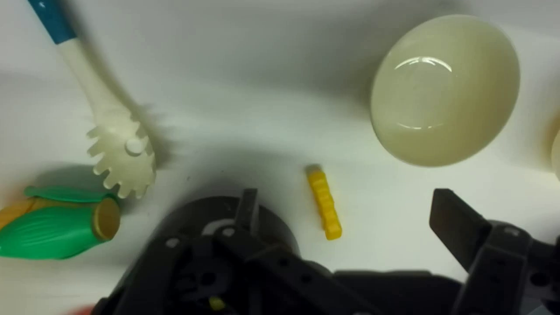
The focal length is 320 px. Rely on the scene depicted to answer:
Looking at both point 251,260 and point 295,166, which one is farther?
point 295,166

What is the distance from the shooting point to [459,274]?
26.8 cm

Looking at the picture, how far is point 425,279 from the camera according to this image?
0.093m

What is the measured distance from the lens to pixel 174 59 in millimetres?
192

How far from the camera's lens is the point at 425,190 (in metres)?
0.236

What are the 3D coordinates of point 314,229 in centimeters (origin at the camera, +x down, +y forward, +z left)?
(5.4, 24.3, -2.5)

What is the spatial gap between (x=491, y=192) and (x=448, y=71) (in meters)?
0.106

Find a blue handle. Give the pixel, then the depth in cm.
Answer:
(52, 21), 17.0 cm

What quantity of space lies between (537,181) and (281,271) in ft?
0.796

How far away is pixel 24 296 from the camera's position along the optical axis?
0.249 metres

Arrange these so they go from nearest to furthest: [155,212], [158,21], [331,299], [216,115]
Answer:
[331,299] < [158,21] < [216,115] < [155,212]

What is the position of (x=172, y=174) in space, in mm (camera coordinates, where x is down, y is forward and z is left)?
(11, 219, 74)

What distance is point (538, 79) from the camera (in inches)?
8.23

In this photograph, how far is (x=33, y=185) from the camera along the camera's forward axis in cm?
21.6

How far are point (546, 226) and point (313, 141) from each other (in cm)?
20.3

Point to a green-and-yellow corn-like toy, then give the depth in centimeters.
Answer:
[53, 231], 18.1 centimeters

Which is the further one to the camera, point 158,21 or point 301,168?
point 301,168

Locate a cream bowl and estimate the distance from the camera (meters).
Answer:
(446, 91), 0.198 meters

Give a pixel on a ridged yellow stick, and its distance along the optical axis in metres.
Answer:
(325, 204), 0.224 metres

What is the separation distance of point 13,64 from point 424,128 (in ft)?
0.817

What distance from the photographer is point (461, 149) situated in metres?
0.193
